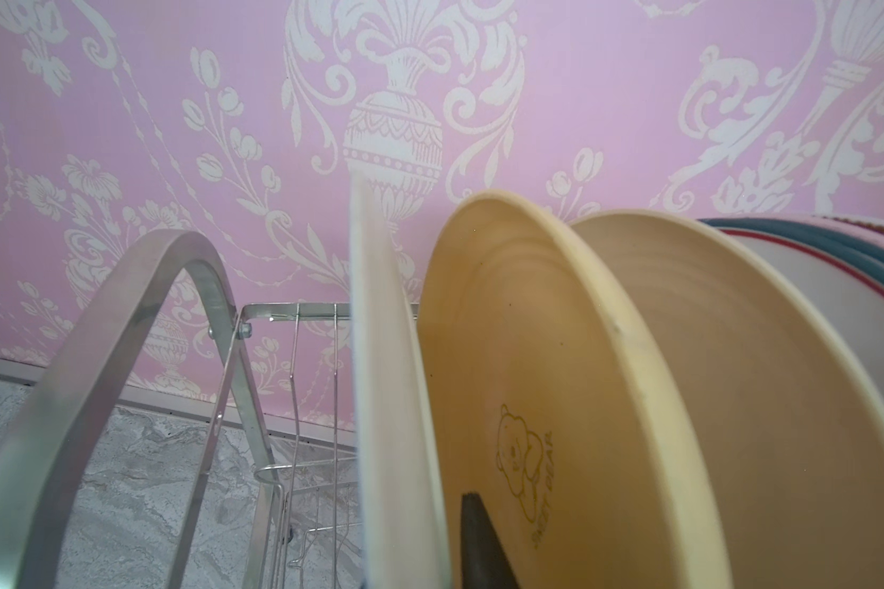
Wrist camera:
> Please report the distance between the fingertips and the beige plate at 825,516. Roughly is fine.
About 3 inches.
